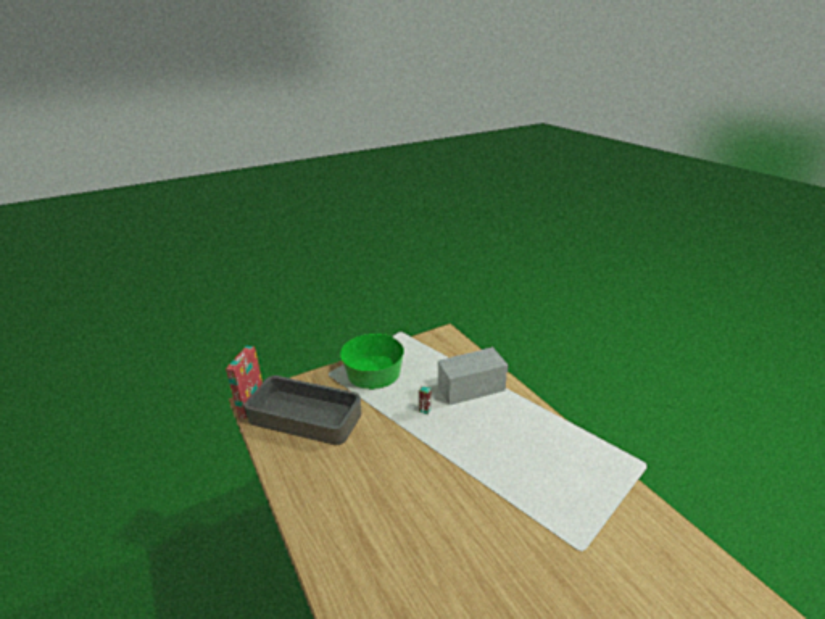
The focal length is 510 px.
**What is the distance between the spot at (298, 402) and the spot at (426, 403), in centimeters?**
26.2

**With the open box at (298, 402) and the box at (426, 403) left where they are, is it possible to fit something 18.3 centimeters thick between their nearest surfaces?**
no

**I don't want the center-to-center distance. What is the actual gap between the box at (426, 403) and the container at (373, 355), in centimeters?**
8.6

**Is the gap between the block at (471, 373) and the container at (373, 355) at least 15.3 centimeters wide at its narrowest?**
no

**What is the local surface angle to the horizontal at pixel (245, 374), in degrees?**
90

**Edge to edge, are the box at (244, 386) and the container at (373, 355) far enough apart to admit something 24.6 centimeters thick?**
no

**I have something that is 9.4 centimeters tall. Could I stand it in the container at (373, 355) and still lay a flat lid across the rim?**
no

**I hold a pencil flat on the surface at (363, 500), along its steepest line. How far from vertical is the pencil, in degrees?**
90

